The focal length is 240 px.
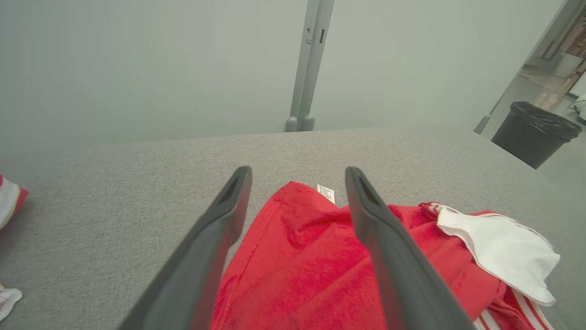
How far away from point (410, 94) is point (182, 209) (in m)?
0.889

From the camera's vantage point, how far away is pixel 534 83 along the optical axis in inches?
131.66

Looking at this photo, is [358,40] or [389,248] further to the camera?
[358,40]

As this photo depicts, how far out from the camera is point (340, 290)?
0.207m

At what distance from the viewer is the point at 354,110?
84.3cm

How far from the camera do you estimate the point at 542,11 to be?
819 mm

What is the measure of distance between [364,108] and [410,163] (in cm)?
47.4

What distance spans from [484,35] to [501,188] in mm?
710

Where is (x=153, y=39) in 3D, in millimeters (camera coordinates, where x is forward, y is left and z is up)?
(505, 310, 278)

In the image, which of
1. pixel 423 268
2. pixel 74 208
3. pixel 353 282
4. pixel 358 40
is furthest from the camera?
pixel 358 40

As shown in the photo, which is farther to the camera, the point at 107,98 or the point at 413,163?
the point at 107,98

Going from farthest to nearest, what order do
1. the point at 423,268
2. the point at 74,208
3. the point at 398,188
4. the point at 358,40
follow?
the point at 358,40, the point at 398,188, the point at 74,208, the point at 423,268

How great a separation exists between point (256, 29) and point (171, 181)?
0.444 metres

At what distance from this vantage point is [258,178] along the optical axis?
33.1 cm

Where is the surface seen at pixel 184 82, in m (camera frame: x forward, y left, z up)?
(0.584, 0.273, 0.209)

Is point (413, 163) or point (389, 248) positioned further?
point (413, 163)

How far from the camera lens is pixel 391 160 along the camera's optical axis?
421 mm

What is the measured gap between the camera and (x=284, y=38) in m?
0.599

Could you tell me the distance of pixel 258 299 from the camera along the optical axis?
0.208 meters

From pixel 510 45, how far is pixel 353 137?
0.920 metres

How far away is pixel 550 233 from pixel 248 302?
463 millimetres

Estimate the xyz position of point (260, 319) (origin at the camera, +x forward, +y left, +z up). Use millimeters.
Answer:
(197, 28, -129)

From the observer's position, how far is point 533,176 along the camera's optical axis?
1.574ft
